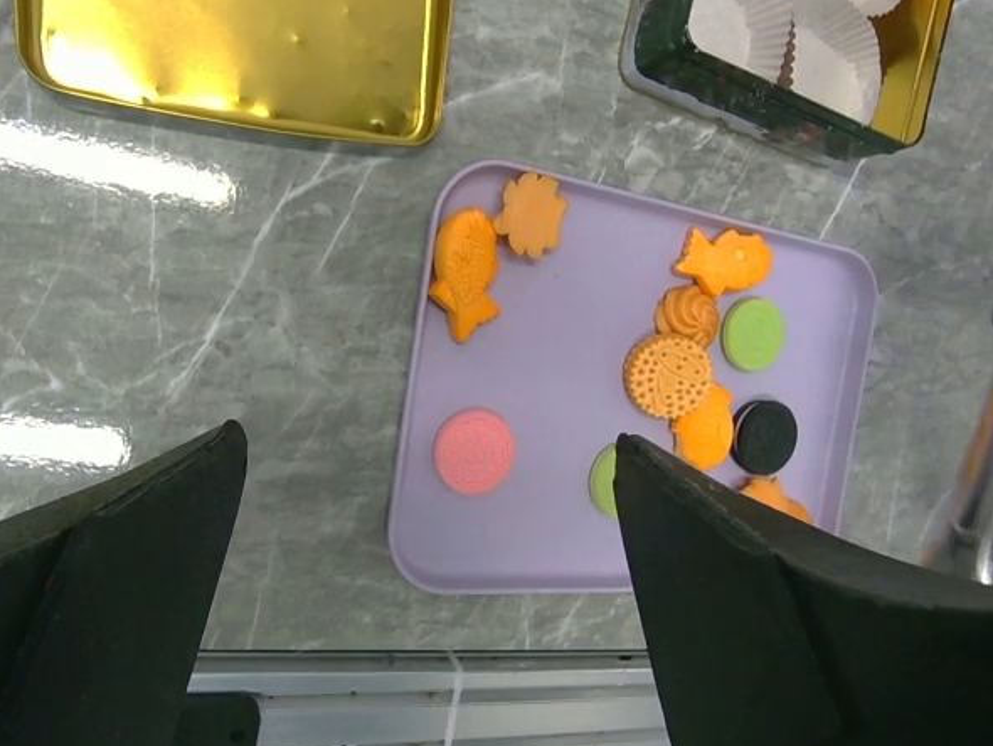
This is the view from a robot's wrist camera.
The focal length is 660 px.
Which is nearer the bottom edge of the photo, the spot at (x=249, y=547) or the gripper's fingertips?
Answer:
The spot at (x=249, y=547) is nearer the bottom of the photo than the gripper's fingertips.
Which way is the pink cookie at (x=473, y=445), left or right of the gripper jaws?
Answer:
Confirmed: right.
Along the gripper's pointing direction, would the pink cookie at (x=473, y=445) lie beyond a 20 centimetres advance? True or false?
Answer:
false
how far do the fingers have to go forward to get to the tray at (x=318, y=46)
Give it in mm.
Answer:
Around 221 millimetres to go.
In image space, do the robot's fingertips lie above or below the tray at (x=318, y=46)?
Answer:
In the photo, the robot's fingertips are below the tray at (x=318, y=46).
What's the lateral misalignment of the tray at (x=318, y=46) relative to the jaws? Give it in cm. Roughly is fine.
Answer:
6 centimetres to the left, approximately.
